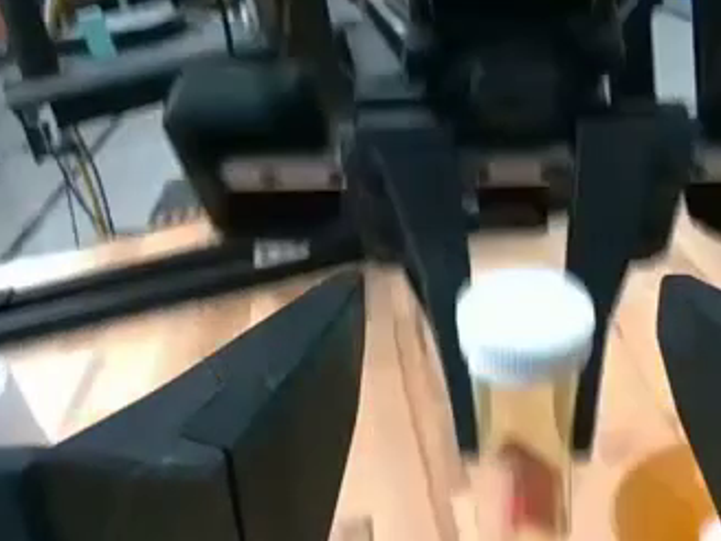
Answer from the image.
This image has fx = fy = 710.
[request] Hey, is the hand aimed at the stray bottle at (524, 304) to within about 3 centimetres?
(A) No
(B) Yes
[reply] B
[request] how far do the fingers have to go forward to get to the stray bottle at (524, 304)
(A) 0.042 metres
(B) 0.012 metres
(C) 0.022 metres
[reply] C
